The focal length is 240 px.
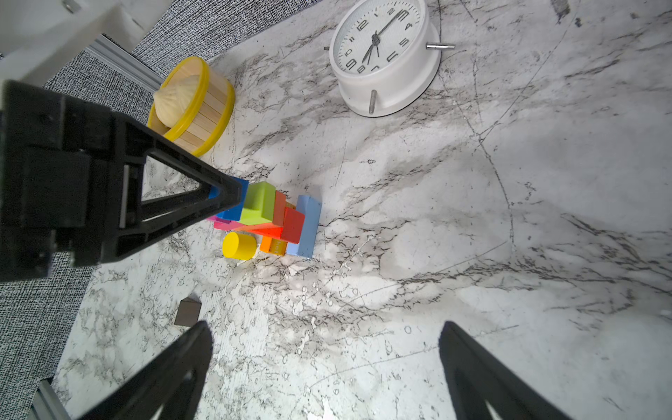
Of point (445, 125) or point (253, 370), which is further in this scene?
point (253, 370)

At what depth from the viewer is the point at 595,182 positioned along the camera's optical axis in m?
0.163

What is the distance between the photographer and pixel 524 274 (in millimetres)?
168

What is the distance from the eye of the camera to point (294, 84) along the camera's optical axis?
361 mm

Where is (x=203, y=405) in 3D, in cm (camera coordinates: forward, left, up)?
(27.7, 14.6, -22.4)

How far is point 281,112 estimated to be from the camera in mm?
357

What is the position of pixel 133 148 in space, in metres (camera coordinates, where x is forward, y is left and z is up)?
(0.113, 0.093, 0.024)

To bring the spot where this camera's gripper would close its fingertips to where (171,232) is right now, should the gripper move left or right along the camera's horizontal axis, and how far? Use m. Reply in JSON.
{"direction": "left", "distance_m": 0.087}

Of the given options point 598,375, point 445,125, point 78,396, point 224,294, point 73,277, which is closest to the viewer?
point 598,375

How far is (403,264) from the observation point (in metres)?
0.211

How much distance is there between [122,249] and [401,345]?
200mm

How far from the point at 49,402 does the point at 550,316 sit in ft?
2.641

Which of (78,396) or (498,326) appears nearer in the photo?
(498,326)

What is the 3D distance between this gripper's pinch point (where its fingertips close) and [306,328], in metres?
0.163

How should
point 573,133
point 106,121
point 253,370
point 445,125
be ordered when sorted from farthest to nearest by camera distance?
1. point 253,370
2. point 445,125
3. point 573,133
4. point 106,121

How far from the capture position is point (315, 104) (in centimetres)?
32.5

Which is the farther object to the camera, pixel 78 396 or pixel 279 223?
pixel 78 396

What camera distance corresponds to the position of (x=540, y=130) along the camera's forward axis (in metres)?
0.187

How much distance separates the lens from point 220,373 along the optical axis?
27.8cm

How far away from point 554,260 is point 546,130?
0.310ft

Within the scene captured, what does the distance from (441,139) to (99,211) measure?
0.817 feet

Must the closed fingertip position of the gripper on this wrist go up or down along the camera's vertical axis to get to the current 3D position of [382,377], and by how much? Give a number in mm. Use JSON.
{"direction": "down", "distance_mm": 85}

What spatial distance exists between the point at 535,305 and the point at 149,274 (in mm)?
527

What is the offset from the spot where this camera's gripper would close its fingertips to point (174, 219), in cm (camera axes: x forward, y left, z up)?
(4.1, 8.6, 4.1)

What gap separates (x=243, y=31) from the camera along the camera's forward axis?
0.510 metres

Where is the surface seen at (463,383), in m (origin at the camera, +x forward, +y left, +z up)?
(0.081, -0.047, -0.058)

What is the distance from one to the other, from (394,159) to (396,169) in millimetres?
11
